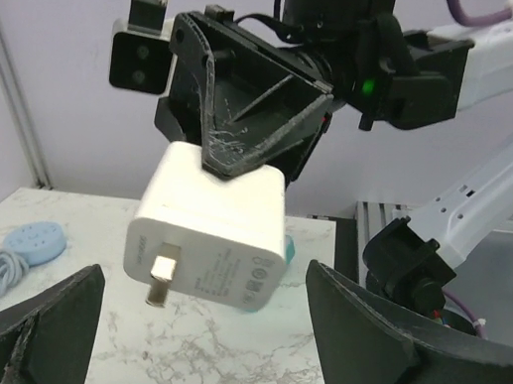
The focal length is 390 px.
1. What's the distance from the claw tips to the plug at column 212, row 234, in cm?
2.6cm
